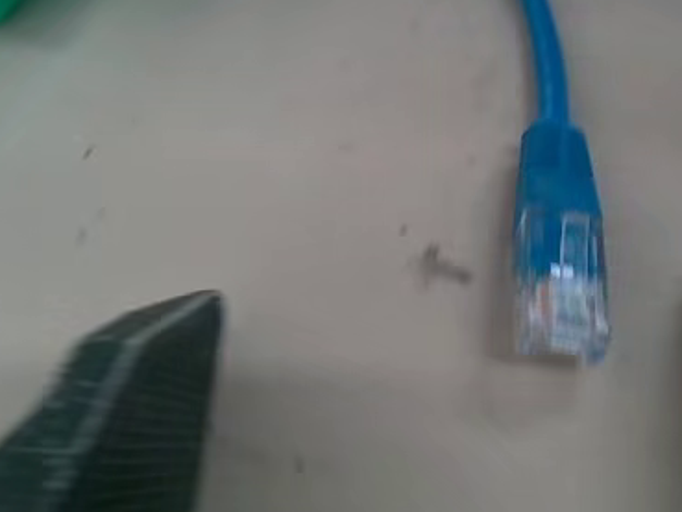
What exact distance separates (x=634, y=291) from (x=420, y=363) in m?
0.033

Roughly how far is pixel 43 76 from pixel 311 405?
86mm

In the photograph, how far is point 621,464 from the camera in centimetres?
9.0

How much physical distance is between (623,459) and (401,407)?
0.029 meters

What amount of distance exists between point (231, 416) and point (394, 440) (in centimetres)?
2.2

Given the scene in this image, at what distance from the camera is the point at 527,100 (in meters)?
0.123

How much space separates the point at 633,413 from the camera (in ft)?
0.305

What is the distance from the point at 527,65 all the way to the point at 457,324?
0.052m

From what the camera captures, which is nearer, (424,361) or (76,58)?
(424,361)

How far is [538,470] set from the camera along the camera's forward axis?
0.091 m

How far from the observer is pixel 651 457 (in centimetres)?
9.0

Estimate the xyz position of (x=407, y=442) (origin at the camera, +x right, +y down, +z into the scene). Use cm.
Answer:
(0.9, 2.4, 9.5)

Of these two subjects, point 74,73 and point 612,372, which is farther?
point 74,73

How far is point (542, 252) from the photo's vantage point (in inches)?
3.81

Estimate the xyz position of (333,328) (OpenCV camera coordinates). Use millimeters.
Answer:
(-1, 10, 105)

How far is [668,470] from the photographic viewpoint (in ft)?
0.290

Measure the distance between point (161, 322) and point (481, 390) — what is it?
4.3 centimetres

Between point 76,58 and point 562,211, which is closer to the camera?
point 562,211

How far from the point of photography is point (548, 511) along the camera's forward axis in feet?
0.288

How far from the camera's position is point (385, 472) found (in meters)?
0.093

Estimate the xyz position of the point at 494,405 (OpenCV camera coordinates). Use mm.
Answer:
(21, 20, 96)
